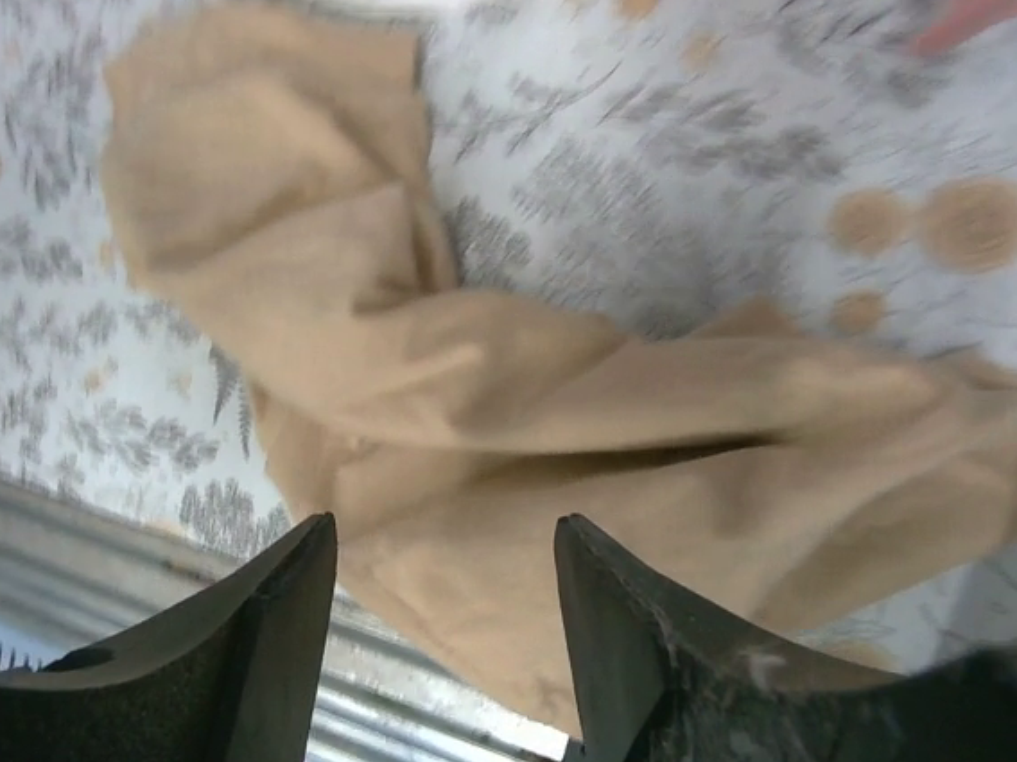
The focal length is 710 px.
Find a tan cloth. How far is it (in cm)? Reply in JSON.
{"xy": [799, 477], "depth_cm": 23.1}
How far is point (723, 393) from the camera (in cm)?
24.8
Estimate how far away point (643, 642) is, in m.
0.088
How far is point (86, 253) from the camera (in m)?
0.408
